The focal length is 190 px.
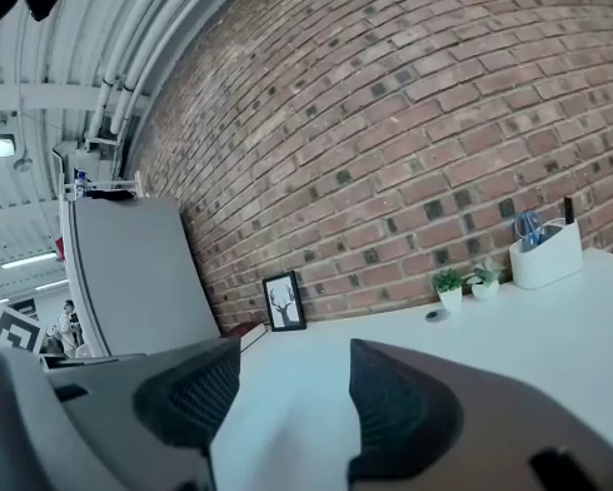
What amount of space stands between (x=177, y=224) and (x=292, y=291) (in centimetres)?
70.5

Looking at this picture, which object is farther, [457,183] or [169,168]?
[169,168]

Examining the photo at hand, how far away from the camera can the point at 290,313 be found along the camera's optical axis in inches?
25.19

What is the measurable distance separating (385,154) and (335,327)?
20.06 inches

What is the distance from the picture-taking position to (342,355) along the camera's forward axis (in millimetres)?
398

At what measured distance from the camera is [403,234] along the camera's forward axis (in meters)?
0.475

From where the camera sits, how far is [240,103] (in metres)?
0.653

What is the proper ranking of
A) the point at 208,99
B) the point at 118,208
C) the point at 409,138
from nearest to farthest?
the point at 409,138, the point at 118,208, the point at 208,99

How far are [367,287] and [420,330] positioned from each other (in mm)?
201

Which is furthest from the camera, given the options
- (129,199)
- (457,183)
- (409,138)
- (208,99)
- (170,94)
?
(170,94)

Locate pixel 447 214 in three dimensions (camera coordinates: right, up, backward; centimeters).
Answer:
(35.1, 7.6, -41.5)

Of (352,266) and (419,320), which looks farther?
(352,266)

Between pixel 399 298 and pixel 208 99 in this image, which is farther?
pixel 208 99

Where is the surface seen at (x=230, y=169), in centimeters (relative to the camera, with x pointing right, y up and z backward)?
(-31.7, 32.4, -73.4)

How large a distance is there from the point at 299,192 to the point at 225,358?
56.7 centimetres

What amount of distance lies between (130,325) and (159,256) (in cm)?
32.8

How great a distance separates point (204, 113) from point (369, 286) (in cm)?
108.4

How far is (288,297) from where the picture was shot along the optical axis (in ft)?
2.138

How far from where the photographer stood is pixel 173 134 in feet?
3.102

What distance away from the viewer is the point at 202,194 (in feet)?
2.822

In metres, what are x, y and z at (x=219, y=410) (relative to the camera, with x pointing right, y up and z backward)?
(-0.040, -0.078, -0.066)

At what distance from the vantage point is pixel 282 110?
22.62 inches

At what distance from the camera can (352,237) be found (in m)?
0.542
